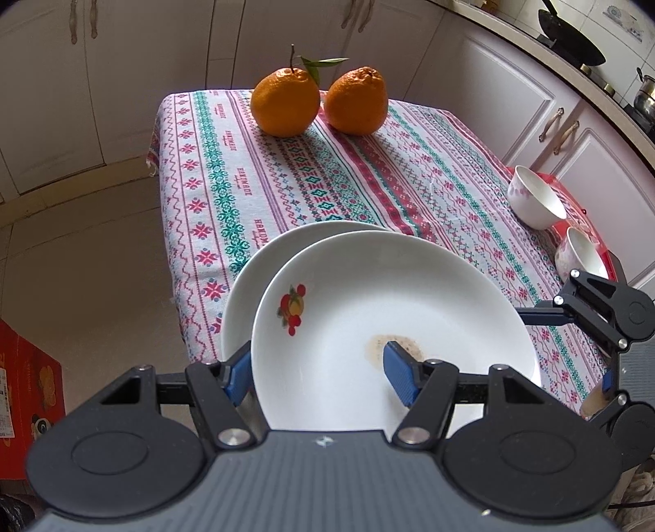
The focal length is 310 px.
**At what distance from the camera does the spot at pixel [419, 65] appear? Measure in centimeters. Number only.**
102.1

**I need the actual distance from the spot at pixel [376, 210] to the spot at pixel [419, 65], not the on-screen one. Measure in centimeters. Number only.**
114.4

**Which one is closer up, the spot at pixel [534, 73] or the spot at pixel [376, 210]?**
spot at pixel [376, 210]

**Tell me which of the spot at pixel [436, 97] and the spot at pixel [558, 157] sits nearer to the lens.**
spot at pixel [558, 157]

**Tell me the distance from the viewpoint to the spot at pixel [120, 197]. Measure in centimeters. Number only.**
88.8

